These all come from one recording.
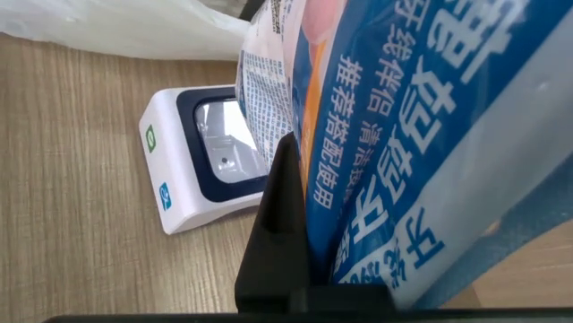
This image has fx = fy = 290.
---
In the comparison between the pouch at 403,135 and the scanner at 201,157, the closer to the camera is the pouch.
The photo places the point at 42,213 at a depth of 18.4 centimeters.
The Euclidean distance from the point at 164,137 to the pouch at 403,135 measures 17.9 centimeters.
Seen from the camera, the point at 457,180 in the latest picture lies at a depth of 5.1 centimeters.
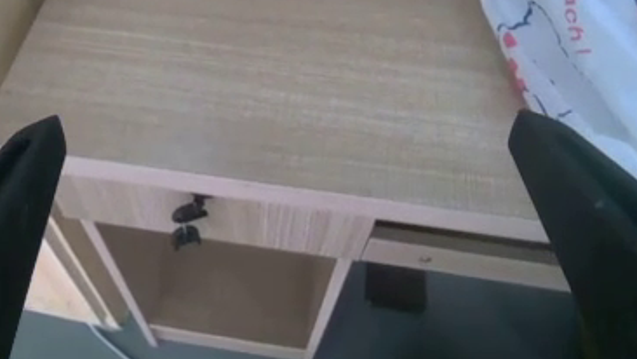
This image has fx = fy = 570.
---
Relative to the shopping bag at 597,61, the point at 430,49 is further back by 9.7 centimeters.
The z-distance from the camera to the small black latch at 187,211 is 44.1 centimeters.
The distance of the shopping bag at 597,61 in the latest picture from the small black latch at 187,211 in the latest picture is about 30.2 centimeters.
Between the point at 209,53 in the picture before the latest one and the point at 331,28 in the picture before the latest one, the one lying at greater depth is the point at 209,53 in the picture before the latest one.
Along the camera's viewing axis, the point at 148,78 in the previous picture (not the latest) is 26.2 centimeters out.
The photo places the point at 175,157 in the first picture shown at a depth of 19.5 centimeters.
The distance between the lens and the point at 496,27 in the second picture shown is 48.7 centimeters.
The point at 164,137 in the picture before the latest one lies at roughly 20.1 centimeters from the camera.
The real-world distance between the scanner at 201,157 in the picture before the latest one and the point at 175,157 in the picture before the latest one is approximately 1.7 centimeters.
